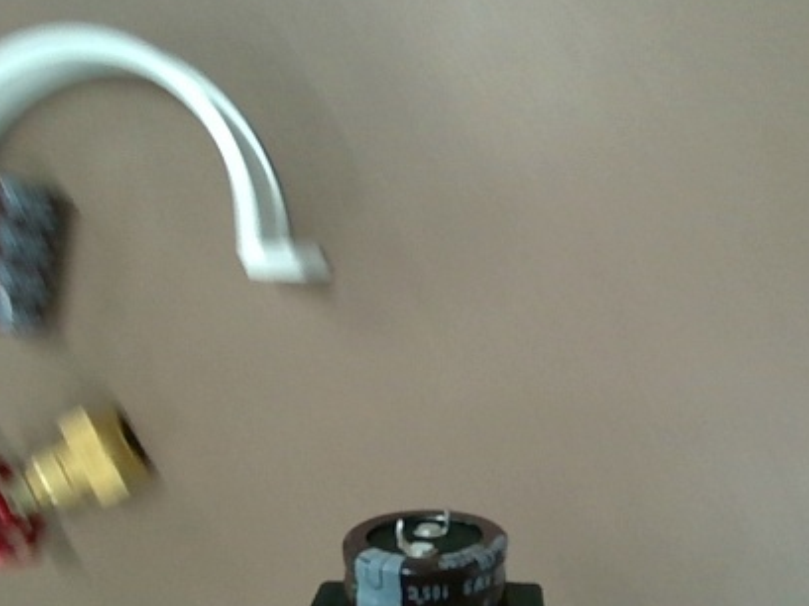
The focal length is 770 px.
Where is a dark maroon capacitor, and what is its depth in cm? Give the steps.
Pixel: (22, 216)
Edges: (4, 330), (29, 182)
Size in pixels = sqrt((29 - 4)^2 + (330 - 182)^2) = 150 px
True size: about 6.4 cm
Distance from the camera = focal length * true size / size in pixels = 770 * 6.4 / 150 = 32.9 cm
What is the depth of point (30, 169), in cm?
34.0
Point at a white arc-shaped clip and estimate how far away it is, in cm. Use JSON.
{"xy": [22, 68], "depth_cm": 31.5}
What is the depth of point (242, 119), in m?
0.32
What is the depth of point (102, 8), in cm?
32.4
